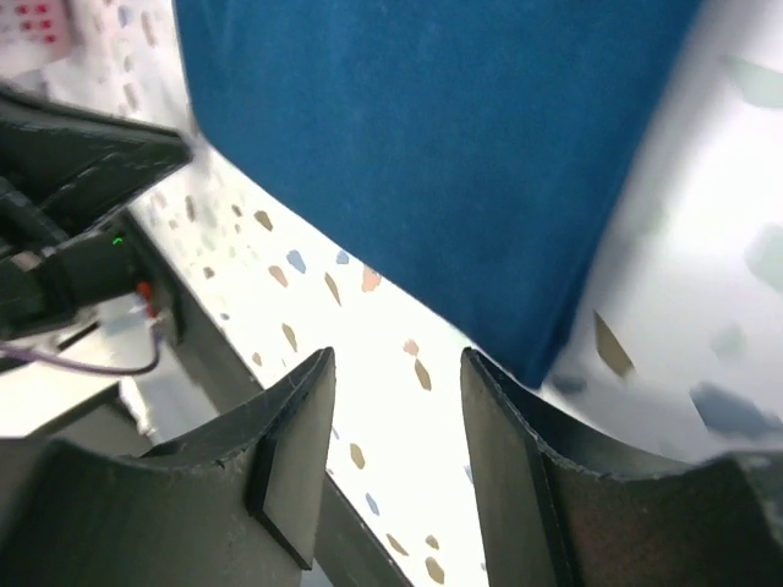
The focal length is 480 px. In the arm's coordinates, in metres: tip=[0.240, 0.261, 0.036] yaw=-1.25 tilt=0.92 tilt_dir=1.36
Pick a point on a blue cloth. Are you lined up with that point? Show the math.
Blue cloth: at (455, 140)
Going straight down, the gripper lands at: (453, 332)
Error right in the image: about 0.000 m
Error up in the image: about 0.063 m
Image right, in the arm's axes = (cos(yaw), sin(yaw)) = (cos(-1.25), sin(-1.25)) = (0.315, -0.949)
Image up, in the arm's axes = (-sin(yaw), cos(yaw)) = (0.949, 0.315)
Move = error right * image right + error up * image up = 0.000 * (0.315, -0.949) + 0.063 * (0.949, 0.315) = (0.060, 0.020) m
Target = tip + move = (0.240, 0.261) + (0.060, 0.020) = (0.300, 0.281) m
Distance to move = sqrt(0.060^2 + 0.020^2) = 0.063 m
Lined up (within 0.02 m)? 0.063 >= 0.02, so no
